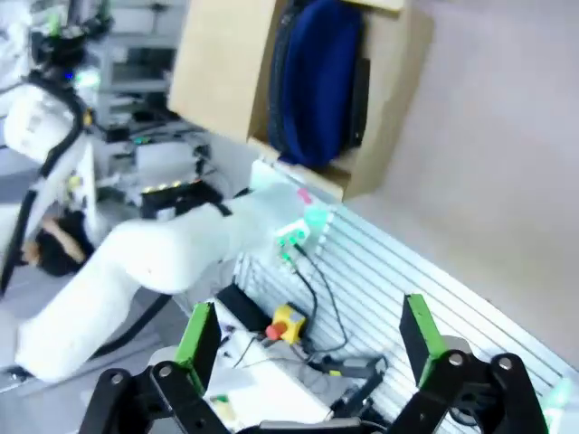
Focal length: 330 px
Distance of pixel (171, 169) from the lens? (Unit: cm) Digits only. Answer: 234.9
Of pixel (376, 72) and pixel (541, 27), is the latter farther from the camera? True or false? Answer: False.
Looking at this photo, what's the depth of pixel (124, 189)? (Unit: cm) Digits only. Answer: 230.0
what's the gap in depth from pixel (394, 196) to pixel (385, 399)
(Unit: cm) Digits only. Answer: 27.6
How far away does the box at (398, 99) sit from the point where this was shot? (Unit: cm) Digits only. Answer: 33.9
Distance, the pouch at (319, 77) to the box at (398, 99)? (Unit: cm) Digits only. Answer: 9.6
